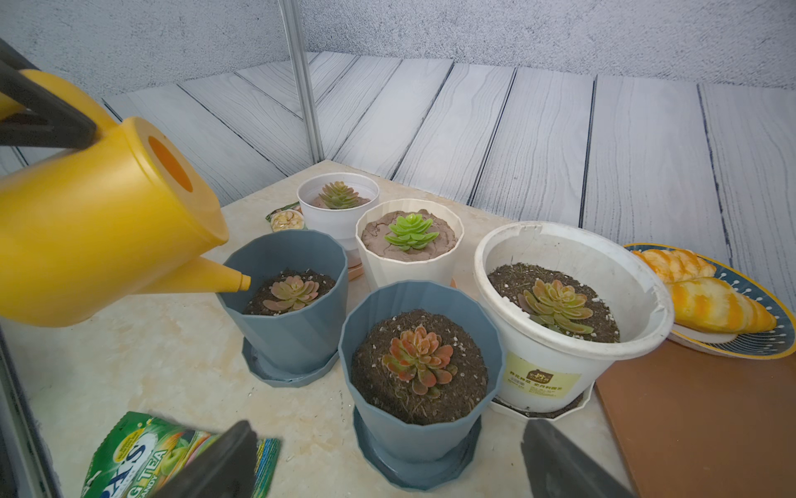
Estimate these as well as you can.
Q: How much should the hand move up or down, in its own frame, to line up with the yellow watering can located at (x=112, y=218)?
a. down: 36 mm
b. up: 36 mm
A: b. up: 36 mm
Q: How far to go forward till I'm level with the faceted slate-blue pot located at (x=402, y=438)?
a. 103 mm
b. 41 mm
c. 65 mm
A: c. 65 mm
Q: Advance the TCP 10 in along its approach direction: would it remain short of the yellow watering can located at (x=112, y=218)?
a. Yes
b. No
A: b. No
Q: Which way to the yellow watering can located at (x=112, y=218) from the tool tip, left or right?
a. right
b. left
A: b. left
